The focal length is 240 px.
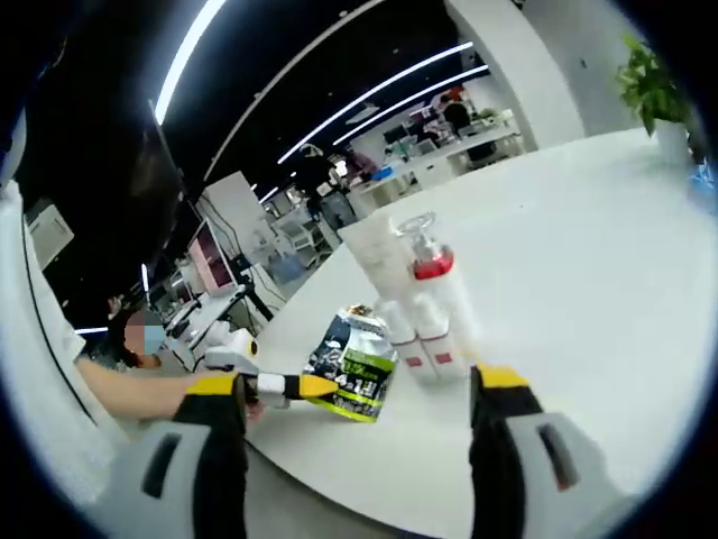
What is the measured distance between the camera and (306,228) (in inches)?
137.68

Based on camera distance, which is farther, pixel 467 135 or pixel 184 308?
pixel 467 135

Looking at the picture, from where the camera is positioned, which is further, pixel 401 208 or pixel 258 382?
pixel 401 208

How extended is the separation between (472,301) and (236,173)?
17.562 feet

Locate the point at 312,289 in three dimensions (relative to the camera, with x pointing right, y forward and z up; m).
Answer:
(-0.139, 0.728, -0.066)

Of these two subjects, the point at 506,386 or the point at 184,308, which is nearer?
the point at 506,386

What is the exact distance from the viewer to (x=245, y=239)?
4.181m

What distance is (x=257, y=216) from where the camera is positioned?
4446 mm

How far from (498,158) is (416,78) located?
10.630 feet

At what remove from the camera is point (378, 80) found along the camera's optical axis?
3415 mm

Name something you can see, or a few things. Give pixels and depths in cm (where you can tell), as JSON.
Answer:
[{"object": "green-and-black sachet", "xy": [357, 362], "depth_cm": 27.9}, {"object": "white bottles", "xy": [417, 303], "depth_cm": 19.0}, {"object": "desk", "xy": [583, 258]}]

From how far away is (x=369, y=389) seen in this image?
0.256 meters

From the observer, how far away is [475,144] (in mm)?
1900

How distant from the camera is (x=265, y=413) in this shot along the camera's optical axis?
1.057 ft

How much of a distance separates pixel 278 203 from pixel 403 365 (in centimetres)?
543.4

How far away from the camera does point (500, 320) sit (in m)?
0.251

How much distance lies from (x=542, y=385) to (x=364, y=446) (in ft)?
0.639

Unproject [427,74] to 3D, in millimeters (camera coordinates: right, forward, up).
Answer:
(1567, 3701, 4263)
